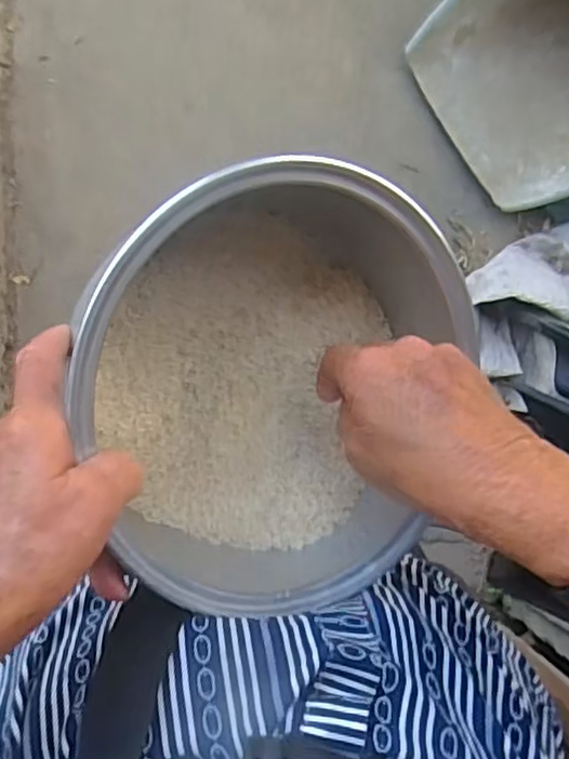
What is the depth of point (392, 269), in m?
0.293
